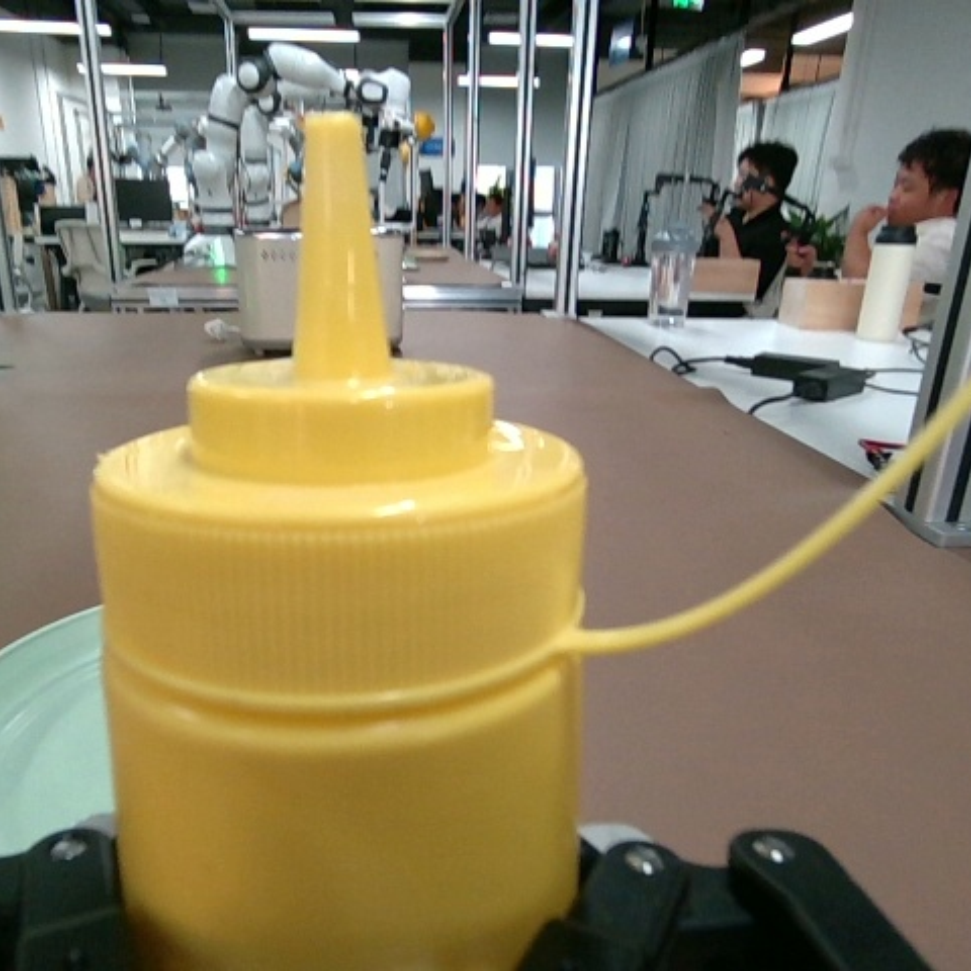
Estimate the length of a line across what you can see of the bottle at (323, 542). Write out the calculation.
Physical size ≈ 5.6 cm
Opposite edges: (96, 542), (581, 542)
Apparent size = 581 - 96 = 485 px
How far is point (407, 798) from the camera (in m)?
0.083
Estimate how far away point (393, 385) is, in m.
0.088
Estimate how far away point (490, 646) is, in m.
0.085
